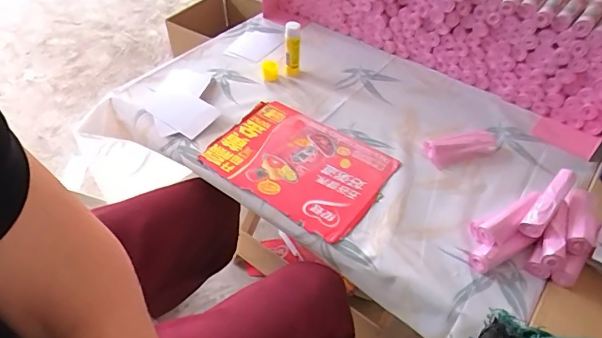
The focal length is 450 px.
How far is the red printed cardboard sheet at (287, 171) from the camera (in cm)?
73.4
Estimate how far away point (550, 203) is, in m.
0.612
